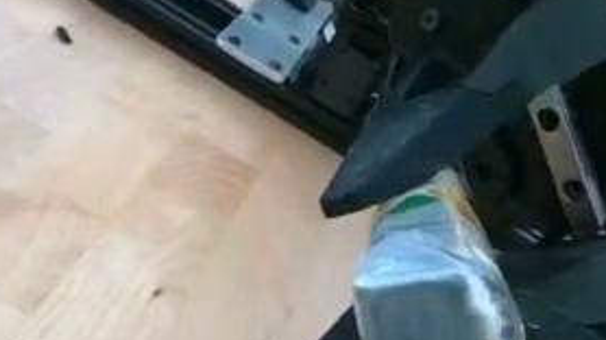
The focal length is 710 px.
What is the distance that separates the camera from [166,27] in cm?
46.2

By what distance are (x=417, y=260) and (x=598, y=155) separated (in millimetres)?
114

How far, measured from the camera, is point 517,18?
151mm

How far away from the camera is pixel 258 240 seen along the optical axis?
36.5 centimetres

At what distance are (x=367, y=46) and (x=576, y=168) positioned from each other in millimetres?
296

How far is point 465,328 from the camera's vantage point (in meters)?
0.070

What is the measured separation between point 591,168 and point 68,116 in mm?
274

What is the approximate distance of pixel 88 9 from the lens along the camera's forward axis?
453 millimetres

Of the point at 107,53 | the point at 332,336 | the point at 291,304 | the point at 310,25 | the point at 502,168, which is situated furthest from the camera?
the point at 310,25

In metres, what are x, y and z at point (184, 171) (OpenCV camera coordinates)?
(-0.061, 0.001, 0.381)

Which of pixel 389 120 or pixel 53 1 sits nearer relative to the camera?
pixel 389 120

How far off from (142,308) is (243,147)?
14.6cm

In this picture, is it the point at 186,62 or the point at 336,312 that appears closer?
the point at 336,312

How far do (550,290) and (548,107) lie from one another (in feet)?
0.158

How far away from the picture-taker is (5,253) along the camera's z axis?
0.287 meters

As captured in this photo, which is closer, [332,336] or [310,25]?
[332,336]

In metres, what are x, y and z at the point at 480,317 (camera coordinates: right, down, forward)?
(0.018, 0.015, 0.070)

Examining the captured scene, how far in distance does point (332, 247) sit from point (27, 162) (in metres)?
0.159

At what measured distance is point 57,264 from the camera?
295 mm

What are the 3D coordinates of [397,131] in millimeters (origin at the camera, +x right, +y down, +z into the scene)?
(18, -7, 133)

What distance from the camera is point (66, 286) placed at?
0.289 m

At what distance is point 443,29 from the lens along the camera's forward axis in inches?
6.58

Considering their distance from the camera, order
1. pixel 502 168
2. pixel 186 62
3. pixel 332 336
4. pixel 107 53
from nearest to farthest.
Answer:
pixel 332 336
pixel 502 168
pixel 107 53
pixel 186 62
